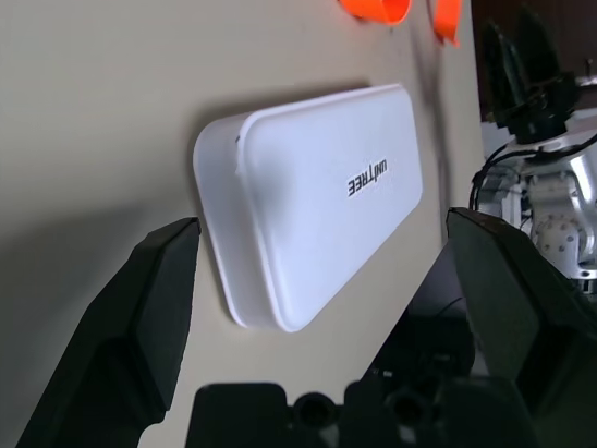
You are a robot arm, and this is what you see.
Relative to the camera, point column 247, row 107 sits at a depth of 18.7 cm.
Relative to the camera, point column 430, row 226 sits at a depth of 42.9 cm.
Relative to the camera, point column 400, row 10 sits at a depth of 31.2 cm.
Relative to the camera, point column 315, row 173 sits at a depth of 18.6 cm.
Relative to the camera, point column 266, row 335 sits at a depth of 19.3 cm.
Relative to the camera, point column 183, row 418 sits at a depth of 15.2 cm.
